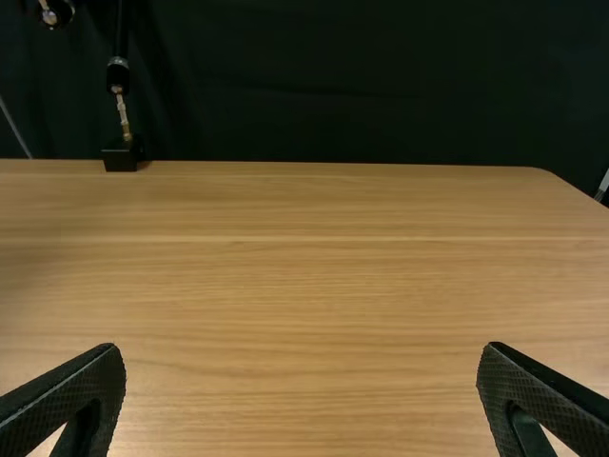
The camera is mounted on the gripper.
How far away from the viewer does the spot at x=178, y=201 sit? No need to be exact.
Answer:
Roughly 49 cm from the viewpoint.
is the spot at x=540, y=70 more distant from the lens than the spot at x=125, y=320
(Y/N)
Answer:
Y.
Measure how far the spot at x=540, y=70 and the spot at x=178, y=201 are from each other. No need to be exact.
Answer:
About 66 cm, straight-line.
